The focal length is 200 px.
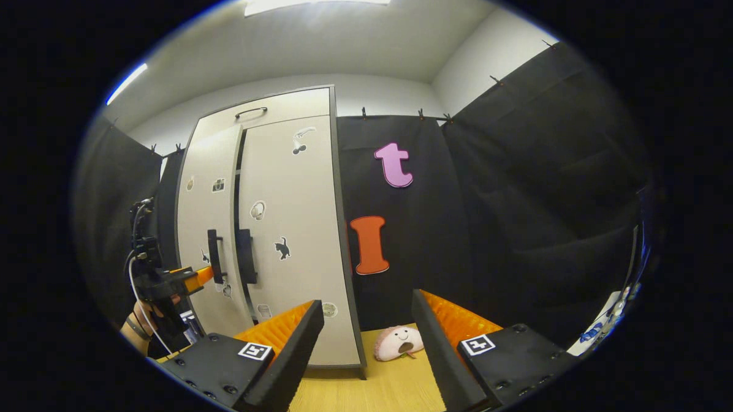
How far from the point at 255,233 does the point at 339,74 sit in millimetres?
2053

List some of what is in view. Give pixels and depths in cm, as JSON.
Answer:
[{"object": "small handle", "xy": [250, 112], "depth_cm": 50.3}]

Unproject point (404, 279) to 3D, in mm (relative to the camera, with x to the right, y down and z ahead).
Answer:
(199, 425, 931)

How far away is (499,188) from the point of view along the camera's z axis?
31.91 inches

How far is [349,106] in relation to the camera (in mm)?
1592

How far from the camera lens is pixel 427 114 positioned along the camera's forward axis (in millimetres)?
1193

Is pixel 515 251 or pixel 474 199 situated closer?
pixel 515 251

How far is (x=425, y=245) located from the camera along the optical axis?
96.1 cm

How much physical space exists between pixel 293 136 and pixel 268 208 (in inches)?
8.92

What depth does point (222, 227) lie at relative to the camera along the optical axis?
39.9 cm

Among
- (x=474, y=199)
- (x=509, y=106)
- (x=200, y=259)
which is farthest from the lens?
(x=474, y=199)

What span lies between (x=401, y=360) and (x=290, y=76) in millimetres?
2636

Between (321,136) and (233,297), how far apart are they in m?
0.530

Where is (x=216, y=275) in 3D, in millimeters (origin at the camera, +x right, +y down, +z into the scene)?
(-372, 192, 353)

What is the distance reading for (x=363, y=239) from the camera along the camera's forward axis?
93.3cm

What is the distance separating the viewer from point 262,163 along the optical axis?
449mm

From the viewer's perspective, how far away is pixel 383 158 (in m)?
1.031

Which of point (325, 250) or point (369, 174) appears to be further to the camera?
point (369, 174)
